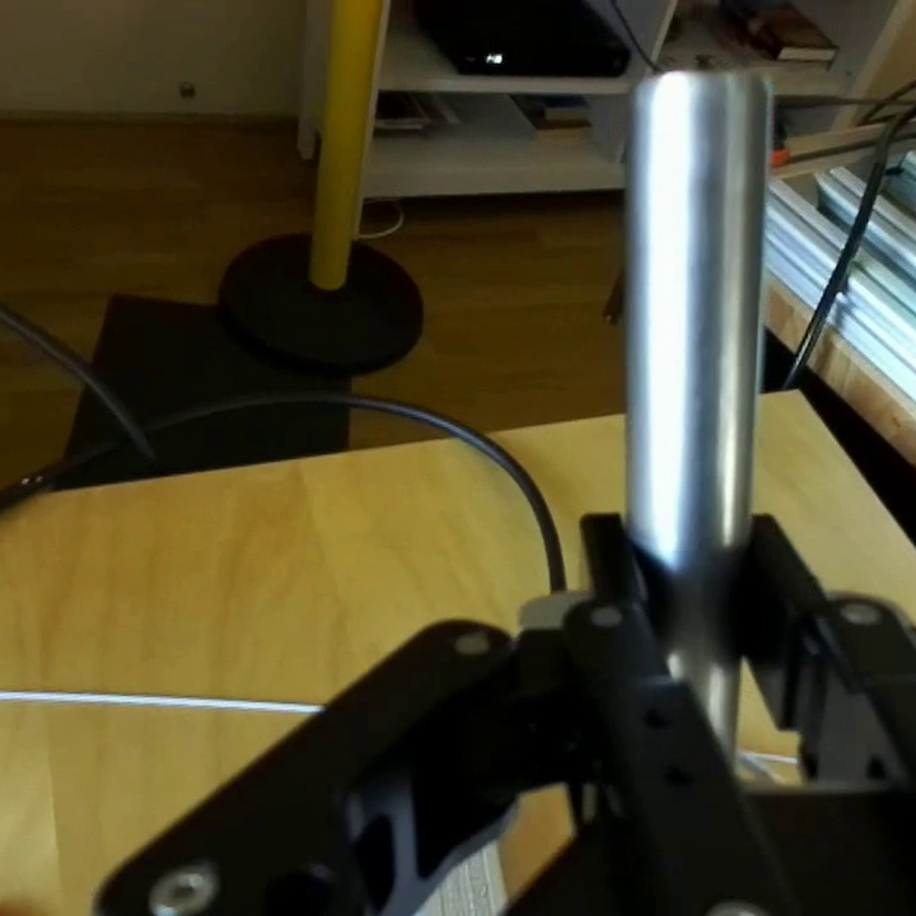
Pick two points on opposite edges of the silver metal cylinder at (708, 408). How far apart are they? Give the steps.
Real size ≈ 1.9 cm
Opposite edges: (627, 405), (754, 411)
Size in the image = √((754 − 627)² + (411 − 405)²) = 127 px
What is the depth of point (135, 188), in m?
1.69
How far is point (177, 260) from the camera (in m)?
1.60
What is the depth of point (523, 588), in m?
0.43
